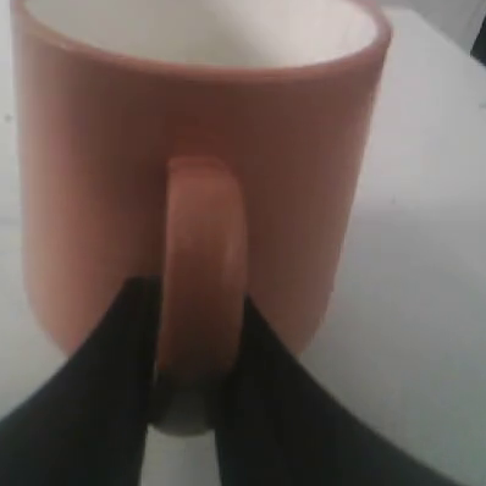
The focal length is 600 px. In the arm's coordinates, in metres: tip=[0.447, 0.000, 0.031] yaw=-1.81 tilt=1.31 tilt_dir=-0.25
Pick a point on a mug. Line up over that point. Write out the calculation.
Mug: pixel (167, 138)
Spot straight below the gripper: (168, 436)
Error right in the image ≈ -0.005 m
Error up in the image ≈ 0.009 m
Image right, in the arm's axes = (cos(yaw), sin(yaw)) = (cos(-1.81), sin(-1.81)) = (-0.237, -0.972)
Image up, in the arm's axes = (-sin(yaw), cos(yaw)) = (0.972, -0.237)
Move = error right × image right + error up × image up = -0.005 × (-0.237, -0.972) + 0.009 × (0.972, -0.237) = (0.010, 0.003) m
Goal = tip + move = (0.447, 0.000) + (0.010, 0.003) = (0.457, 0.003) m
Distance to move = √(0.010² + 0.003²) = 0.010 m
Lined up to begin with (within 0.02 m)? 0.010 < 0.02, so yes
